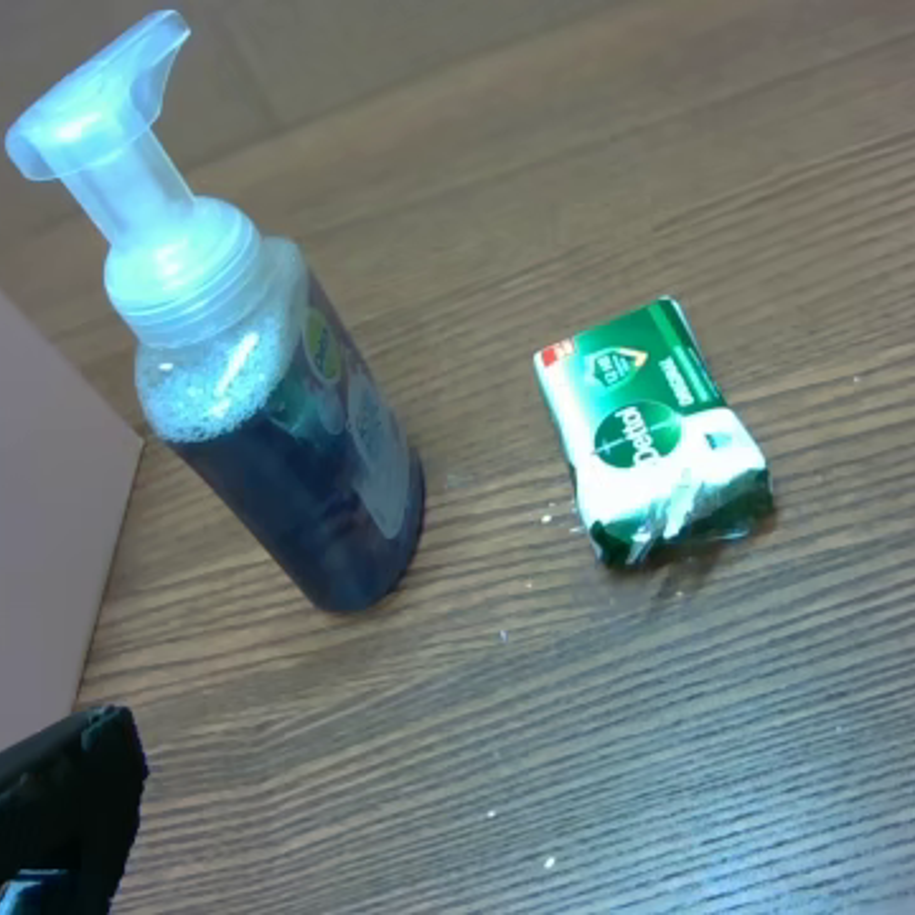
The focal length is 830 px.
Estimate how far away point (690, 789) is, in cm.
21.0
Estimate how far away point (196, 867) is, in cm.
23.5
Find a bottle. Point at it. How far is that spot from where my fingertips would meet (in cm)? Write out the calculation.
Where the fingertips would meet: at (519, 757), depth ≈ 9.5 cm
Bottle: at (260, 397), depth ≈ 21.2 cm
Forward = object depth − fingertip depth = 21.2 − 9.5 = 11.7 cm
Right of the fingertips ≈ -6.7 cm
Down from the fingertips ≈ -4.9 cm
Straight-line distance = √(forward² + right² + down²) = √(11.7² + (-6.7)² + (-4.9)²) = 14.3 cm
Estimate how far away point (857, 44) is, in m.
0.419
